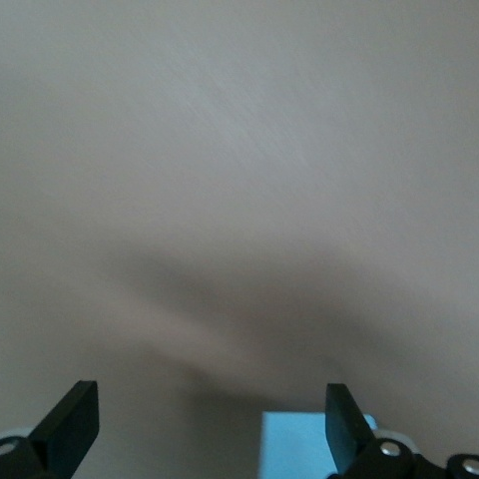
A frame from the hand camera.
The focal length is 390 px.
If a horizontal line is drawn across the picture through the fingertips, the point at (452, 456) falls below it.
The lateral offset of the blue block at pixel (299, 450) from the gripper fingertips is 4.4cm right.
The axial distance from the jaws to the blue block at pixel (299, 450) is 4.1cm.
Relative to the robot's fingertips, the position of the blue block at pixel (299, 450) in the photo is lower.
